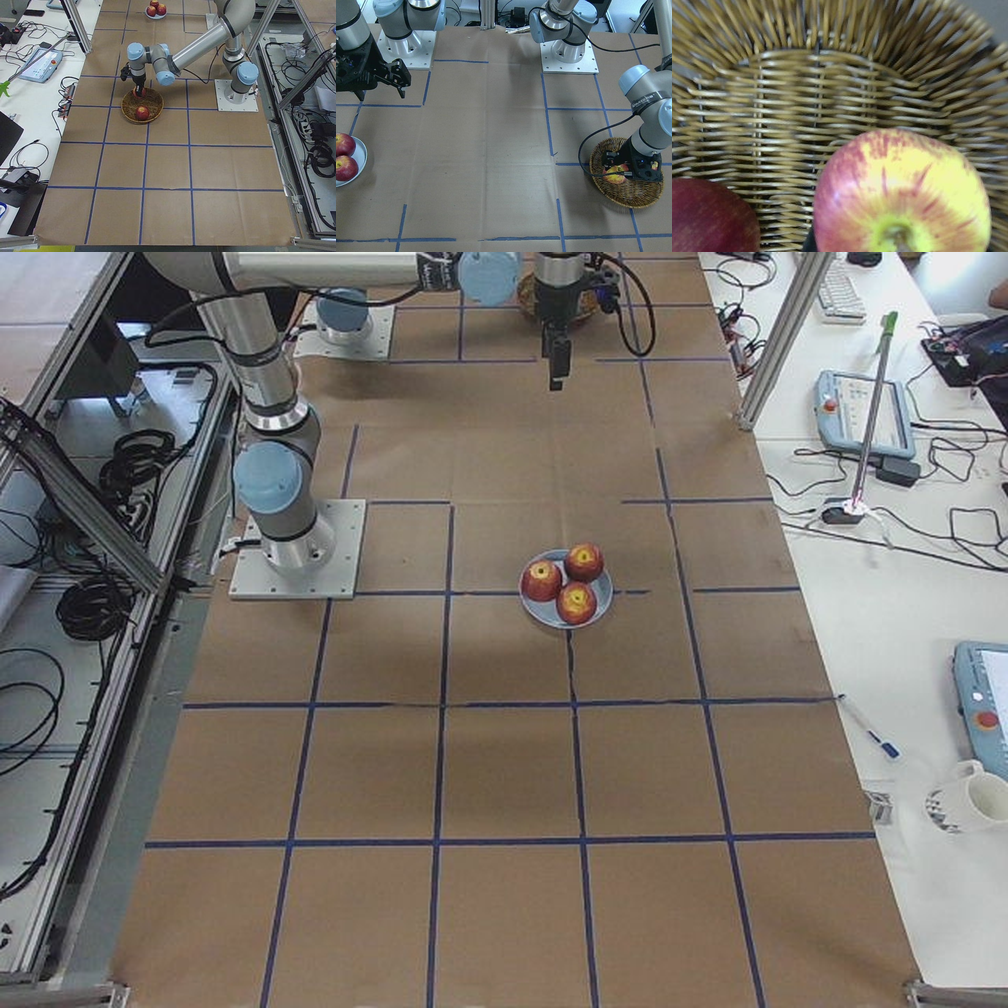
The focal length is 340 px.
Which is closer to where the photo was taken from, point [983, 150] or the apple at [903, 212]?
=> apple at [903, 212]
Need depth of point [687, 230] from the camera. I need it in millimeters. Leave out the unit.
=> 155
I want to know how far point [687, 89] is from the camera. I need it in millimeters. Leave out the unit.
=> 198
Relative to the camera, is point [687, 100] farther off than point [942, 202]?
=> yes
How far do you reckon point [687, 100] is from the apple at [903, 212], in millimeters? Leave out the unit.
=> 148
